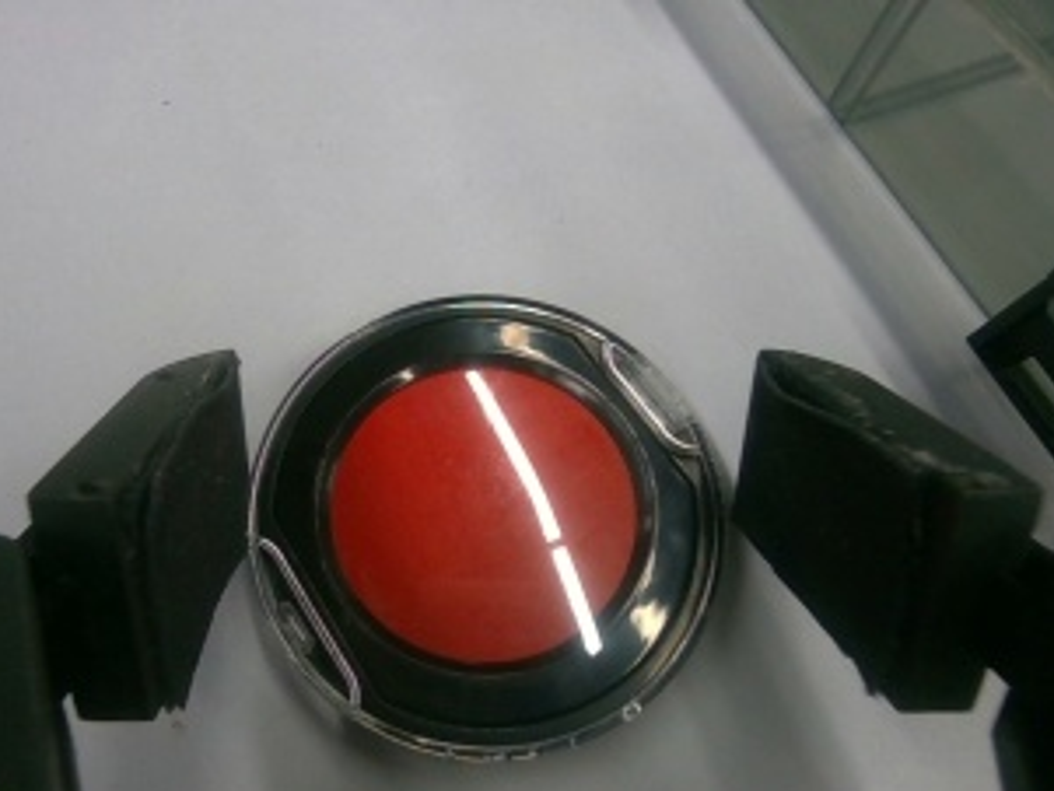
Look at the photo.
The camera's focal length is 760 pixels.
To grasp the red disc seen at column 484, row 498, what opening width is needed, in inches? 1.4in
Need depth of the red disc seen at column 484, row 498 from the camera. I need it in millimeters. 90mm
